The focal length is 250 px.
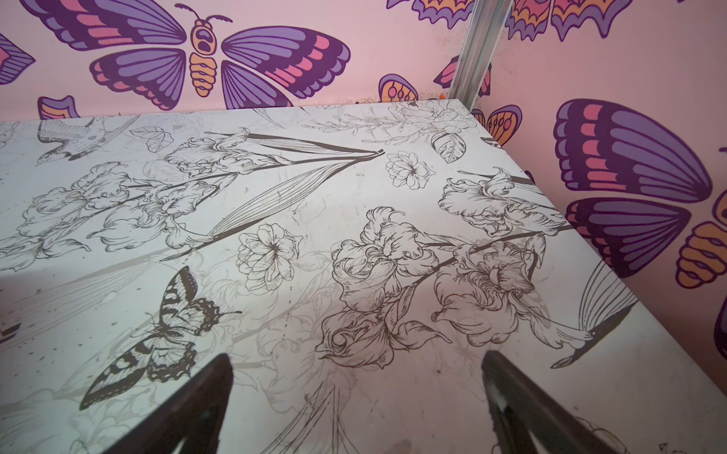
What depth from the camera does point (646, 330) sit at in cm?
19.3

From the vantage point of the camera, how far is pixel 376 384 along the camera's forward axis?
16.2cm

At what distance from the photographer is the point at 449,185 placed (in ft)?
0.938

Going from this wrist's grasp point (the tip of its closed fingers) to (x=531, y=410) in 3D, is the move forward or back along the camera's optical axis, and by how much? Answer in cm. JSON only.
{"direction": "back", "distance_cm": 2.5}

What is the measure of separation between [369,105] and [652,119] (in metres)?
0.304

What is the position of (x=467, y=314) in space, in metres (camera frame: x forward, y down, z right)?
(0.194, 0.064, 0.084)

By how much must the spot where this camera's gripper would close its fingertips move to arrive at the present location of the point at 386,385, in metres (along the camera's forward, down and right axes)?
(0.067, 0.045, 0.018)

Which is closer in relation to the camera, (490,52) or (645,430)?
(645,430)

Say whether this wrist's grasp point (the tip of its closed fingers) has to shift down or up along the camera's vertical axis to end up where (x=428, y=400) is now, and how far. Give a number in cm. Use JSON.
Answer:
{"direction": "down", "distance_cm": 5.2}

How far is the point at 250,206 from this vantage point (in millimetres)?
250

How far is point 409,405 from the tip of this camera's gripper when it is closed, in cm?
8.7

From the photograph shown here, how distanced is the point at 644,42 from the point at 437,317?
0.284 m

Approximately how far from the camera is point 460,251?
0.230m

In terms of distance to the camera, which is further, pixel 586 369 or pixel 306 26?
pixel 306 26

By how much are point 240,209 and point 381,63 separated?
0.993 feet

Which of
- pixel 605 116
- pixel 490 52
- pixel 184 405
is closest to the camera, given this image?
pixel 184 405

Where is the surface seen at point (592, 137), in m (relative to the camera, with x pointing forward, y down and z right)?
(0.268, -0.084, 0.246)

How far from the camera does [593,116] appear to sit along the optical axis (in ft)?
0.867

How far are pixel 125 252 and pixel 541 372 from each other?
0.327 m

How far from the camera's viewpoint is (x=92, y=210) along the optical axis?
0.774 feet

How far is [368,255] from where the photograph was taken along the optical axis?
0.222m

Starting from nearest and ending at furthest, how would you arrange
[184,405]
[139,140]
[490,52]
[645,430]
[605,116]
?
[184,405], [645,430], [605,116], [139,140], [490,52]

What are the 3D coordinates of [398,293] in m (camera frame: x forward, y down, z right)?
(0.202, 0.051, 0.032)

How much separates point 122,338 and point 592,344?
0.328 m

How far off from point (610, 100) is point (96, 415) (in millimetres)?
461

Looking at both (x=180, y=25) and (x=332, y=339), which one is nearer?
(x=332, y=339)

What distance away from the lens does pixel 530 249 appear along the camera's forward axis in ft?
0.772
